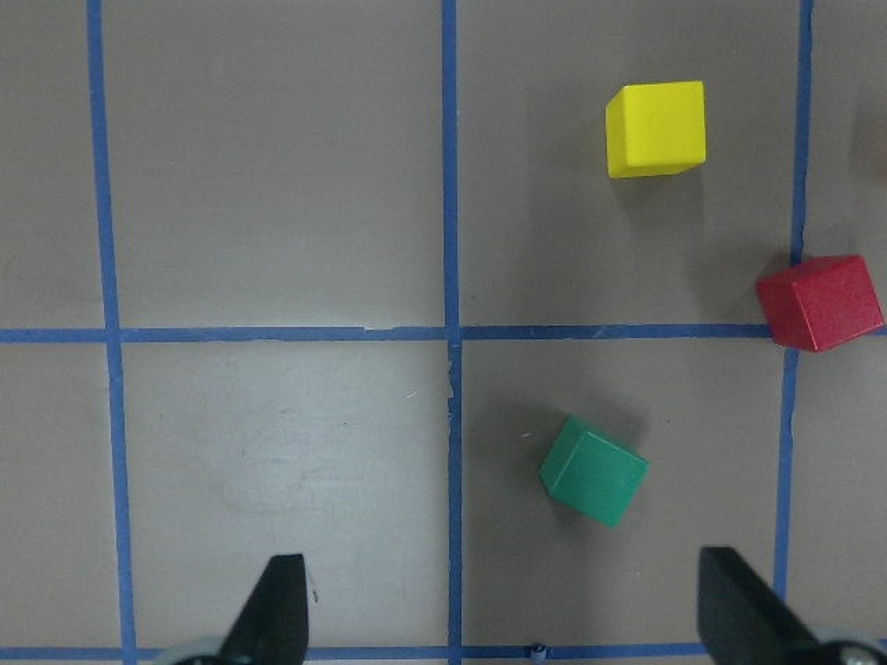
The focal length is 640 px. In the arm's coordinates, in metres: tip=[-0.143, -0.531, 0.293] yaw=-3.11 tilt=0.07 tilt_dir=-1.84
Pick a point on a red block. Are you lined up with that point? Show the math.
Red block: at (821, 304)
Spot straight below the gripper: (459, 396)
Error right in the picture ≈ 0.227 m
Error up in the picture ≈ 0.061 m
Picture right, in the arm's axes = (cos(yaw), sin(yaw)) = (cos(-3.11), sin(-3.11)) = (-1.000, -0.032)
Picture up, in the arm's axes = (-sin(yaw), cos(yaw)) = (0.032, -1.000)
Move = error right × picture right + error up × picture up = 0.227 × (-1.000, -0.032) + 0.061 × (0.032, -1.000) = (-0.225, -0.068) m
Goal = tip + move = (-0.143, -0.531) + (-0.225, -0.068) = (-0.368, -0.599) m
Distance to move = √((-0.225)² + (-0.068)²) = 0.235 m
Lined up (within 0.02 m)? 0.235 ≥ 0.02, so no
